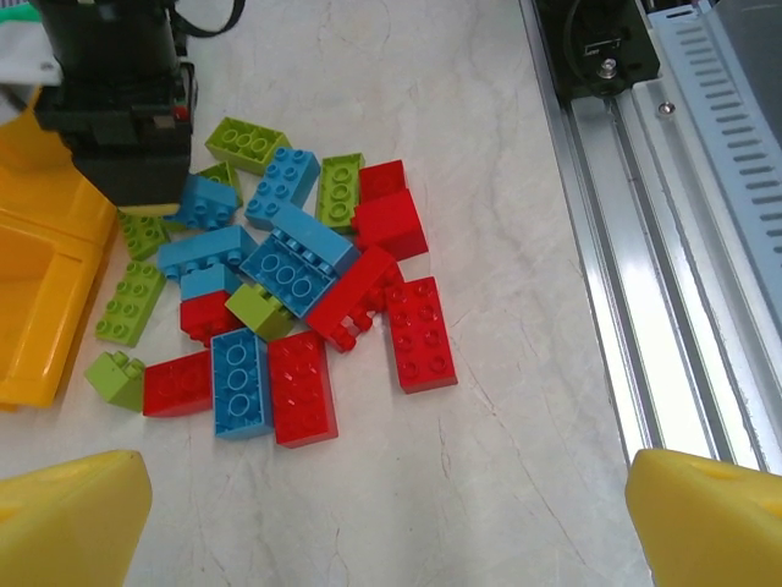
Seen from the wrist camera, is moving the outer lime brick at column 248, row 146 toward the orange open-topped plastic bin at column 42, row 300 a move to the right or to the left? left
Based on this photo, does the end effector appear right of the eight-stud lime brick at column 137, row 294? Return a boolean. True
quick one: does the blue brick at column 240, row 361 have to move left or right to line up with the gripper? right
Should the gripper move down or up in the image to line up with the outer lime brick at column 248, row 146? up
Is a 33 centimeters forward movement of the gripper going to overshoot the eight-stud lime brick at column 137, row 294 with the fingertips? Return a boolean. True
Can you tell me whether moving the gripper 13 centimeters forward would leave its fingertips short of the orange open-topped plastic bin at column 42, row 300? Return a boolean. True
